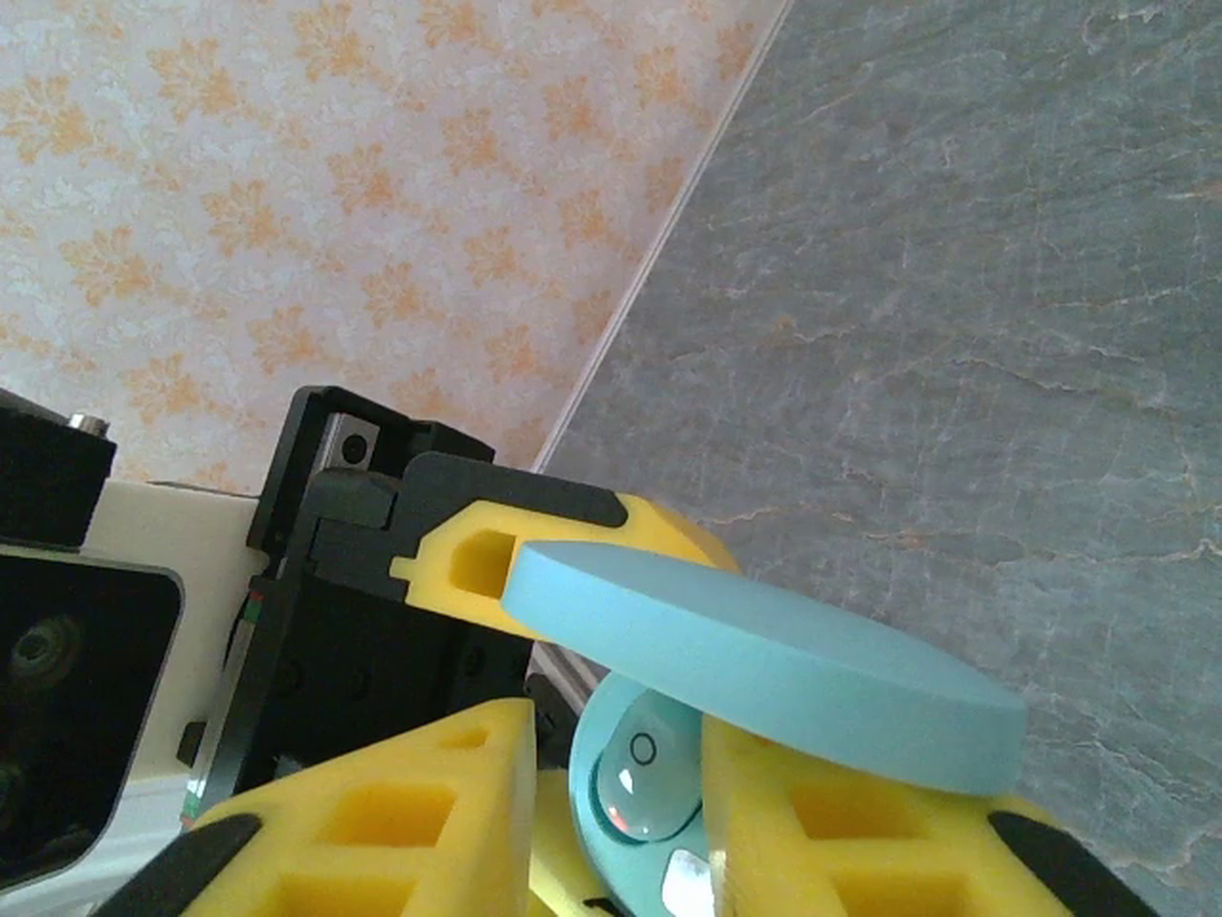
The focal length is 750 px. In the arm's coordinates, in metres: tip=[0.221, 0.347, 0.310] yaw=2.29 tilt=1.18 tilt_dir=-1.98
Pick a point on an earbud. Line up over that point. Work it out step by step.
Earbud: at (646, 782)
Going straight down, the gripper lands at: (687, 744)
Error right in the picture ≈ -0.009 m
Error up in the picture ≈ -0.004 m
Picture right, in the arm's axes = (cos(yaw), sin(yaw)) = (cos(2.29), sin(2.29)) = (-0.659, 0.752)
Picture up, in the arm's axes = (-sin(yaw), cos(yaw)) = (-0.752, -0.659)
Move = error right * picture right + error up * picture up = -0.009 * (-0.659, 0.752) + (-0.004) * (-0.752, -0.659) = (0.009, -0.004) m
Goal = tip + move = (0.221, 0.347) + (0.009, -0.004) = (0.230, 0.343) m
Length of the move = sqrt(0.009^2 + (-0.004)^2) = 0.010 m
Lined up already (within 0.02 m)? 0.010 < 0.02, so yes
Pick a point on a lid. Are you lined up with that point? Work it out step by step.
Lid: at (821, 679)
Going straight down, the gripper lands at: (687, 744)
Error right in the picture ≈ 0.036 m
Error up in the picture ≈ -0.003 m
Picture right, in the arm's axes = (cos(yaw), sin(yaw)) = (cos(2.29), sin(2.29)) = (-0.659, 0.752)
Picture up, in the arm's axes = (-sin(yaw), cos(yaw)) = (-0.752, -0.659)
Move = error right * picture right + error up * picture up = 0.036 * (-0.659, 0.752) + (-0.003) * (-0.752, -0.659) = (-0.021, 0.029) m
Goal = tip + move = (0.221, 0.347) + (-0.021, 0.029) = (0.200, 0.376) m
Length of the move = sqrt((-0.021)^2 + 0.029^2) = 0.036 m
Lined up (within 0.02 m)? 0.036 >= 0.02, so no
